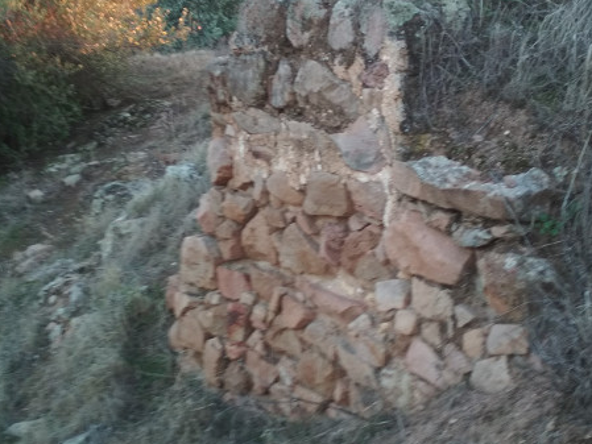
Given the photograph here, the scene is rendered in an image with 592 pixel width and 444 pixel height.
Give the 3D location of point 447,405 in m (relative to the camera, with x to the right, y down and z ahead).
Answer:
(0.51, 0.62, 2.93)

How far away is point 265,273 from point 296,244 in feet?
0.93

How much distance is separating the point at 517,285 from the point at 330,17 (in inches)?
57.3

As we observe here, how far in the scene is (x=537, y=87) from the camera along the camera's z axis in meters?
3.27

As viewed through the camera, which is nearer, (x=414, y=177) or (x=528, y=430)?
(x=528, y=430)

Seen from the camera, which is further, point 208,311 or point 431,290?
point 208,311

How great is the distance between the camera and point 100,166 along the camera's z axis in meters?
8.01

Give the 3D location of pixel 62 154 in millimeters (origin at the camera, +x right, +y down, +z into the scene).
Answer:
(-2263, -650, 8523)

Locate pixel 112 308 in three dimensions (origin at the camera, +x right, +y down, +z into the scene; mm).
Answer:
(-972, 462, 4635)

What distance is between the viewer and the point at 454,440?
2747 mm

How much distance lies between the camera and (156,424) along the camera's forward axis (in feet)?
12.6

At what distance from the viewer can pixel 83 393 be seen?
422 centimetres

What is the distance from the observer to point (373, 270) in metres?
3.40

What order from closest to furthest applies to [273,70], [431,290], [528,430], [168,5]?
[528,430] < [431,290] < [273,70] < [168,5]

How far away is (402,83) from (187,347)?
174cm

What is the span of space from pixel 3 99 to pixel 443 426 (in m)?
6.74

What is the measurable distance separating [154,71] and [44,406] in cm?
631

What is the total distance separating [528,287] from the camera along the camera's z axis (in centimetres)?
278

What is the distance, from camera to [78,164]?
8188 millimetres

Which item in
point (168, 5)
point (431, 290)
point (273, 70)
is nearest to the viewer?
point (431, 290)

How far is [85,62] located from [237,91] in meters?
5.59

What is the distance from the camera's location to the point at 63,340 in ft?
15.8

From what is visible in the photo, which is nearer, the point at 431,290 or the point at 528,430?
the point at 528,430
